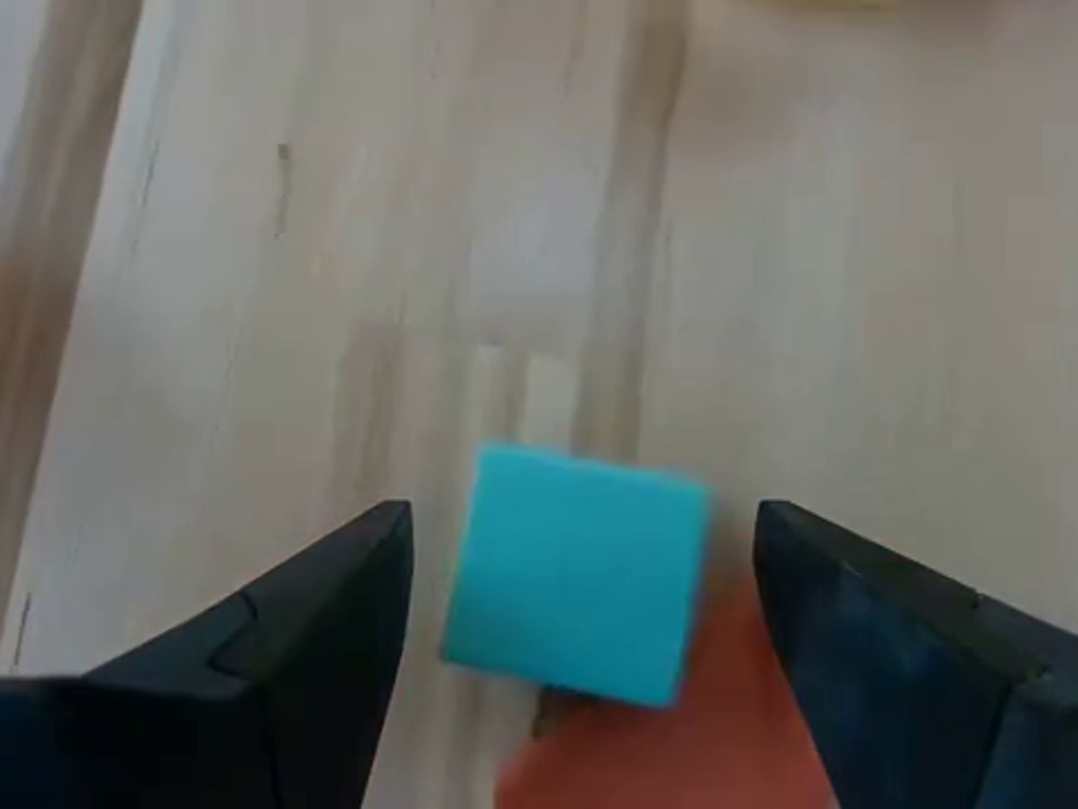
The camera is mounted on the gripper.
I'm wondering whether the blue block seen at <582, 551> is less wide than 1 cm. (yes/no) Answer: no
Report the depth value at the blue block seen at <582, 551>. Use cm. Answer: 9.2 cm
